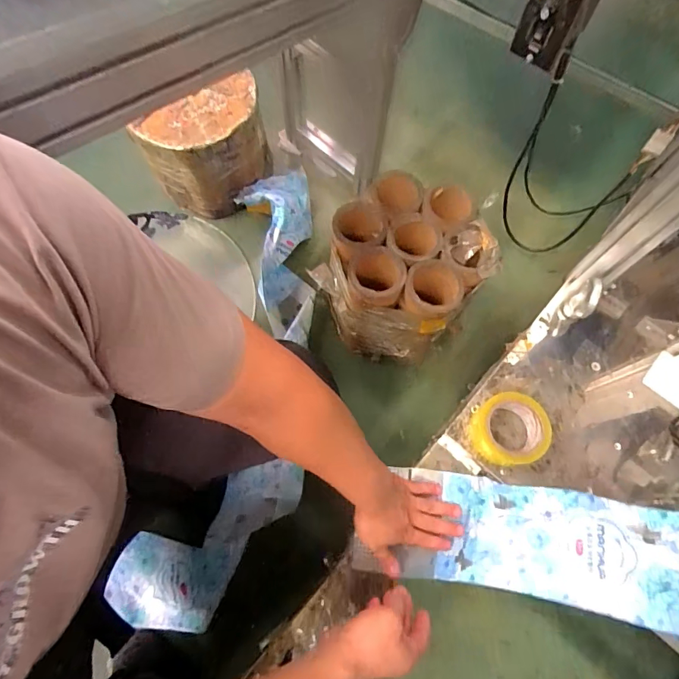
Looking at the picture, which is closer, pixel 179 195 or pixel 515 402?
pixel 515 402

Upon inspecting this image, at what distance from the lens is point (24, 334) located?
0.715 ft

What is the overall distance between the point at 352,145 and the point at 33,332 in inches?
38.02

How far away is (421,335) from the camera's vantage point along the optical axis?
78.1 cm

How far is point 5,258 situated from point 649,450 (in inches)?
37.59

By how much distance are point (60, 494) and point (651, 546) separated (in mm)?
684

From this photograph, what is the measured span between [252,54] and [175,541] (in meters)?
0.773

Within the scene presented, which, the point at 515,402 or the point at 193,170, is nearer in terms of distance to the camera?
the point at 515,402

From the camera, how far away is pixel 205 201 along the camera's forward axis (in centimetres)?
99.0

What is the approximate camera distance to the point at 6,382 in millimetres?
213

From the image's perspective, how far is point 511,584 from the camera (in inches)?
25.38

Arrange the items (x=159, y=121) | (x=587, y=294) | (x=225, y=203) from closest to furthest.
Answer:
1. (x=587, y=294)
2. (x=159, y=121)
3. (x=225, y=203)

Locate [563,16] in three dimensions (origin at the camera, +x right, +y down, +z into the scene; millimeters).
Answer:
(259, -372, 498)

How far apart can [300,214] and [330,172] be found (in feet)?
0.691

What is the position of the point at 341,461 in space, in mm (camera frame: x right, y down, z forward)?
(2, 139, 493)

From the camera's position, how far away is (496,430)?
712 mm

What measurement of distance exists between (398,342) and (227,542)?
47.9 centimetres

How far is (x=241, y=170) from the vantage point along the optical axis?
98.4 centimetres

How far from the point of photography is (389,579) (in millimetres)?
625

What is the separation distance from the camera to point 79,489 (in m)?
0.274

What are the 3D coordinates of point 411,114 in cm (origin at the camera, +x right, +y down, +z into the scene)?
(20.2, -62.8, 120.5)

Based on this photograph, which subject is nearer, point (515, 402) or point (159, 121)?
point (515, 402)

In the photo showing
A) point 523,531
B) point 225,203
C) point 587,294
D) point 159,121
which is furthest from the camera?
point 225,203
